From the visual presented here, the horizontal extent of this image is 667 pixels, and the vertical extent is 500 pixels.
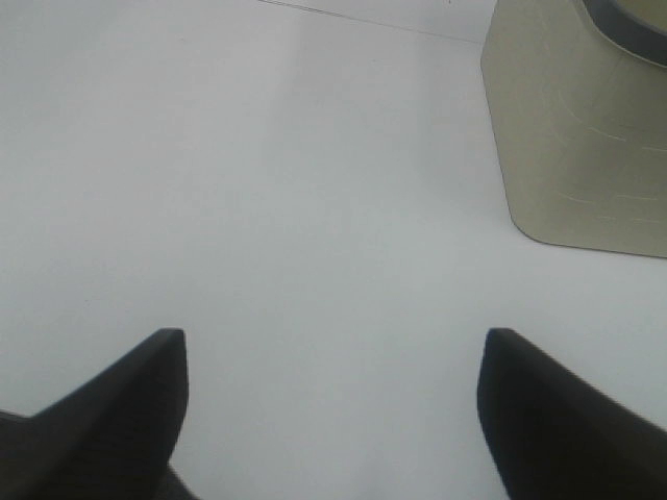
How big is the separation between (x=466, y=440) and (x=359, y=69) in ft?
1.294

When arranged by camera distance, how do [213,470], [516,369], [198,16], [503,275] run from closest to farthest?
1. [516,369]
2. [213,470]
3. [503,275]
4. [198,16]

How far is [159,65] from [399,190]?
282 millimetres

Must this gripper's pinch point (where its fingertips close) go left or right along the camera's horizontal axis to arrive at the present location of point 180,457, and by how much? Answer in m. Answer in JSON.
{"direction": "left", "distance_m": 0.083}

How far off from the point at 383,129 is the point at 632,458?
1.458ft

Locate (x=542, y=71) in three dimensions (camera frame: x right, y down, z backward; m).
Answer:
(0.148, -0.114, -0.372)

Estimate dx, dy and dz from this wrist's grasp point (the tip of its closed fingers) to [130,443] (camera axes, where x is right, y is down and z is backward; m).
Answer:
(-0.035, 0.005, 0.030)

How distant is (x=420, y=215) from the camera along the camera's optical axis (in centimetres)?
42.4

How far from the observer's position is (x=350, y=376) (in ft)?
1.064

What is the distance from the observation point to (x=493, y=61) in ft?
1.708

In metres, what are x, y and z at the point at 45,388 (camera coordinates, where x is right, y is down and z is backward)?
(-0.165, 0.090, -0.302)

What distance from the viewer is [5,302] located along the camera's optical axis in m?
0.336

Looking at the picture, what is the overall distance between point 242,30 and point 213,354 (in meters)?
0.406

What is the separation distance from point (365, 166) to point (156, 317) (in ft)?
0.712

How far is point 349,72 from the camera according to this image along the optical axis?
55.6cm

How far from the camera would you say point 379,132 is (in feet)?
1.611

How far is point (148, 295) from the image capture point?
34.9 cm

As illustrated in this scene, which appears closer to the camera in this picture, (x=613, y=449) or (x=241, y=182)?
(x=613, y=449)

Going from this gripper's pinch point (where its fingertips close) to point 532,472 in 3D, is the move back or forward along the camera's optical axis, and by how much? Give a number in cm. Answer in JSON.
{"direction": "back", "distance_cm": 2.5}

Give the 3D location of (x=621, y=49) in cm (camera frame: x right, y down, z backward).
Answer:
(15.0, -9.5, -27.4)

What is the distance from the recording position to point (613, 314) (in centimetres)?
37.5

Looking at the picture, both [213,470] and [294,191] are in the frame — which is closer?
[213,470]

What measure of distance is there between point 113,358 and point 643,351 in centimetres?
34.5

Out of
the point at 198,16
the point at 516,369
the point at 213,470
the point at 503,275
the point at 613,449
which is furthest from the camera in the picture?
the point at 198,16

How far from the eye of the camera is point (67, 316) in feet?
1.095

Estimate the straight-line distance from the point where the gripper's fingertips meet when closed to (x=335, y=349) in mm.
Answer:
220

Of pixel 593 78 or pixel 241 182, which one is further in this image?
pixel 241 182
